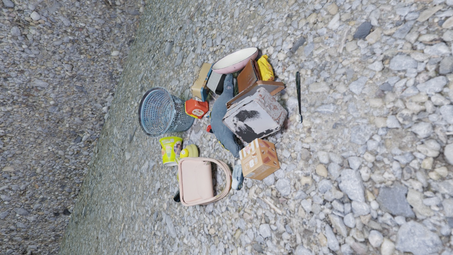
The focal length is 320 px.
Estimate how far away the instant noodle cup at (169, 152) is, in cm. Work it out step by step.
Edges: (170, 136), (170, 165)
True size across the view ≈ 14.0 cm
Size in pixels = 165 - 136 = 29 px
Distance = focal length * true size / size in pixels = 320 * 14.0 / 29 = 154.5 cm
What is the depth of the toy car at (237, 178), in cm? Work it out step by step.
Edges: (238, 164), (237, 190)
True size across the view ≈ 9.1 cm
Size in pixels = sqrt((238 - 237)^2 + (190 - 164)^2) = 26 px
Distance = focal length * true size / size in pixels = 320 * 9.1 / 26 = 112.0 cm
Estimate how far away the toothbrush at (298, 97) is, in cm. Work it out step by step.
Edges: (297, 71), (300, 123)
True size across the view ≈ 16.1 cm
Size in pixels = sqrt((300 - 297)^2 + (123 - 71)^2) = 52 px
Distance = focal length * true size / size in pixels = 320 * 16.1 / 52 = 99.1 cm
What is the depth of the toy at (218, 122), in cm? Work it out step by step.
Edges: (226, 74), (234, 157)
True size across the view ≈ 31.1 cm
Size in pixels = sqrt((234 - 226)^2 + (157 - 74)^2) = 83 px
Distance = focal length * true size / size in pixels = 320 * 31.1 / 83 = 119.9 cm
